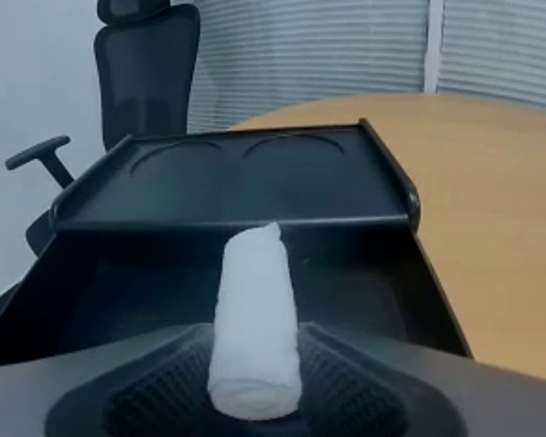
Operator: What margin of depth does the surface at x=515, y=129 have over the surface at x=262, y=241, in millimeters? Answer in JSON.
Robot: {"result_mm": 277}
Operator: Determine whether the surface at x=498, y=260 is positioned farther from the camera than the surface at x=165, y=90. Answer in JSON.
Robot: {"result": false}
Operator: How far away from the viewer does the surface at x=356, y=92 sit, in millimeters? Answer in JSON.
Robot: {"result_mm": 759}
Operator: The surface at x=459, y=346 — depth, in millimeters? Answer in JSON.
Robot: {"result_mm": 103}
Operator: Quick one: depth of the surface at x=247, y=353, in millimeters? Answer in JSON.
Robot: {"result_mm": 96}
